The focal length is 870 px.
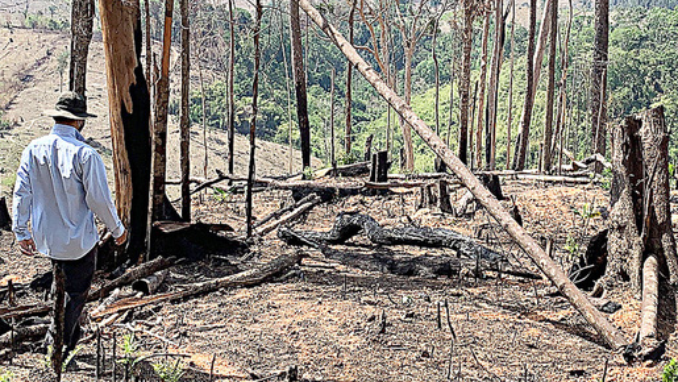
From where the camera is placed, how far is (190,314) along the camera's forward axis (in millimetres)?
7145

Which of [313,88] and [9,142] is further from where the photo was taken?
[313,88]

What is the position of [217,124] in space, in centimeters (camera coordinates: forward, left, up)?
(4926, 655, 373)

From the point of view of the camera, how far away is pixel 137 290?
7.71 metres

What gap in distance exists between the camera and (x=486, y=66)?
69.1 ft

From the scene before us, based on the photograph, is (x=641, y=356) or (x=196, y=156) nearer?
(x=641, y=356)

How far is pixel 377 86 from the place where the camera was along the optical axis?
6.42 meters

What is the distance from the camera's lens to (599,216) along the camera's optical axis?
983 cm

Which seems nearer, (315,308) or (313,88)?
(315,308)

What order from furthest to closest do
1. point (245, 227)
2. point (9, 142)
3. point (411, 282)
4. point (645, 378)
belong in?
point (9, 142) > point (245, 227) > point (411, 282) > point (645, 378)

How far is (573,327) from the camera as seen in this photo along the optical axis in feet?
21.8

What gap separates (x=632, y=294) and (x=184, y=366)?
348cm

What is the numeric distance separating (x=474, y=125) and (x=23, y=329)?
17899 mm

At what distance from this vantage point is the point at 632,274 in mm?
6924

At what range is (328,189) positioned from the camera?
12.8m

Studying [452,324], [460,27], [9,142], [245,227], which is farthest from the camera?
[9,142]

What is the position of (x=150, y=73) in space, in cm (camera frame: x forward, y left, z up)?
(878, 181, 117)

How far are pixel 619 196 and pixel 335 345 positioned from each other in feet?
9.23

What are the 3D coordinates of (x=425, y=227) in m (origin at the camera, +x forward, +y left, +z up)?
(10.32, -1.04, -0.43)

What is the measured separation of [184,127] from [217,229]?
1132mm

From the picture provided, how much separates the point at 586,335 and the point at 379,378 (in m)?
1.82

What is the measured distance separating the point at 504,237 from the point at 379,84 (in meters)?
4.03

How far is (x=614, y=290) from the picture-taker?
7.07 metres
